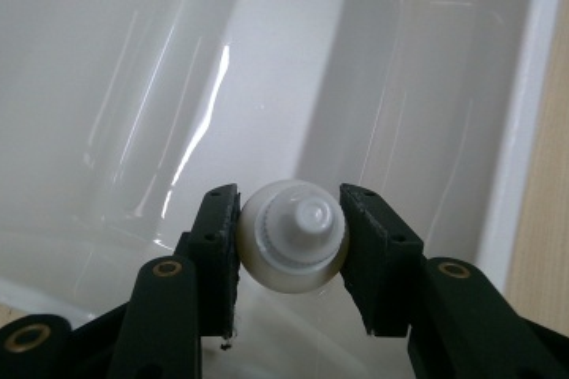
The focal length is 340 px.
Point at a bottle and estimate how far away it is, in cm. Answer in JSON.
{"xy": [290, 228], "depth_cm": 7.9}
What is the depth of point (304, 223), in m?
0.077
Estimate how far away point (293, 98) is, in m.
0.229
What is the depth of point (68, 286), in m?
0.219
